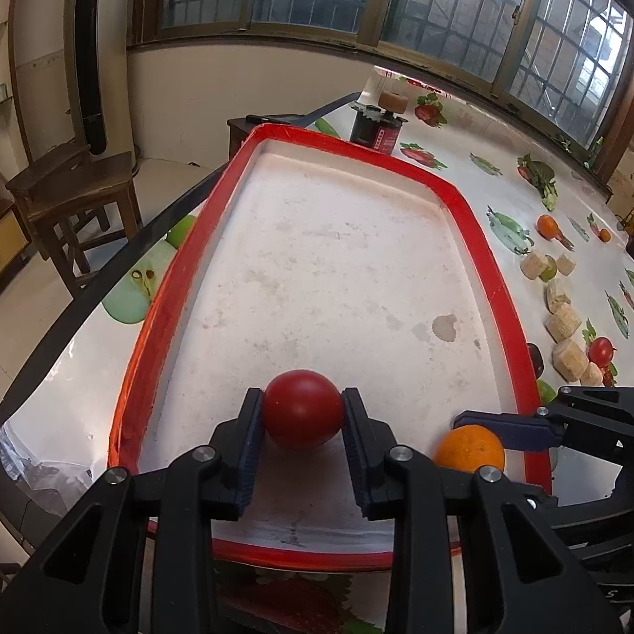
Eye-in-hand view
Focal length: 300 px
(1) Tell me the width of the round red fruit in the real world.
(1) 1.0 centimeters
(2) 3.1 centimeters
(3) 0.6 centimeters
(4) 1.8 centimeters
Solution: 2
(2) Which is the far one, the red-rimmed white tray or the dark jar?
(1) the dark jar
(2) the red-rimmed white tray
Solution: 1
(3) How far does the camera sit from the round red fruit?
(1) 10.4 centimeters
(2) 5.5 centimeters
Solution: 1
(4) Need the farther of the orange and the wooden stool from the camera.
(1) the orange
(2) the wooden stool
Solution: 2
